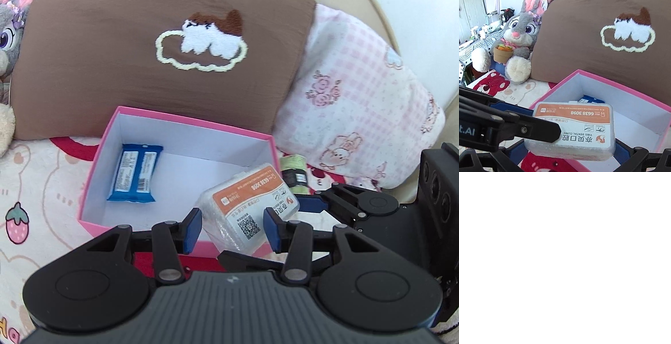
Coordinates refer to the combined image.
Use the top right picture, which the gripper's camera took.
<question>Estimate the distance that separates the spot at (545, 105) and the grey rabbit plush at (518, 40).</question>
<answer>Roughly 552 mm</answer>
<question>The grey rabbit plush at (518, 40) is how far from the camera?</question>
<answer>Roughly 607 mm</answer>
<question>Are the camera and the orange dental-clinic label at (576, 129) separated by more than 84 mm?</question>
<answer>Yes</answer>
